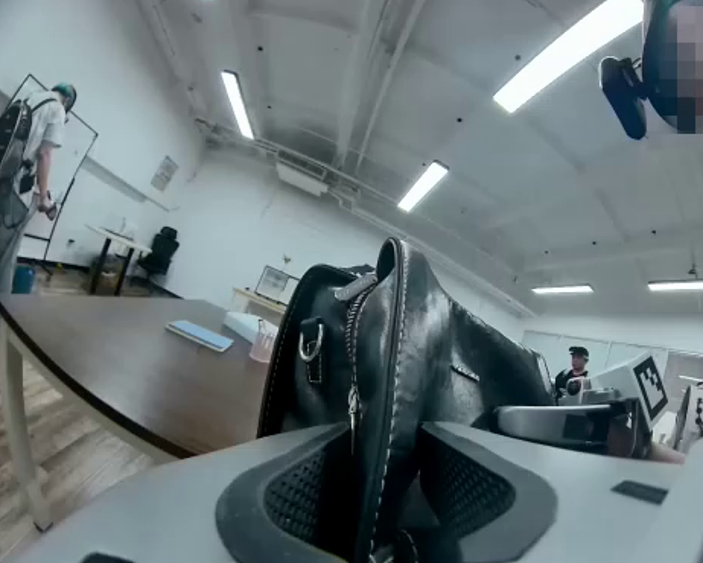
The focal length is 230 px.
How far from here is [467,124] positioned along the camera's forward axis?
2461 millimetres

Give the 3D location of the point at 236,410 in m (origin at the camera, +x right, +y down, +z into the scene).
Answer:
(-0.252, 0.264, 0.426)

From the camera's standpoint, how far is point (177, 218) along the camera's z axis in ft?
13.55

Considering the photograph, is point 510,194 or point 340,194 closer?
point 510,194

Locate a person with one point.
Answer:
[0,204]

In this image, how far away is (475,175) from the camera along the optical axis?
3.21 meters

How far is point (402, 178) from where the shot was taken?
13.276 feet

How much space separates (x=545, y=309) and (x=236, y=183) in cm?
771.9

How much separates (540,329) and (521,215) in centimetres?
316.6

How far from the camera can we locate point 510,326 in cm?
502.1

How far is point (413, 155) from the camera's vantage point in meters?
3.44

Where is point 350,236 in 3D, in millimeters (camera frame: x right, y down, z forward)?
(-23, -914, 4690)

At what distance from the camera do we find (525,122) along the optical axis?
1.99 metres

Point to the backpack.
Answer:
(399, 365)

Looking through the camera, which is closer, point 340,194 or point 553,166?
point 553,166

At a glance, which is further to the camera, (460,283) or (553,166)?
(460,283)

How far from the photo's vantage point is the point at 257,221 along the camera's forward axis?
442.1 centimetres

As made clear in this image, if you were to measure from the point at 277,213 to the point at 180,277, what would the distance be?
7.371 feet

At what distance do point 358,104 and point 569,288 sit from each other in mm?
4558
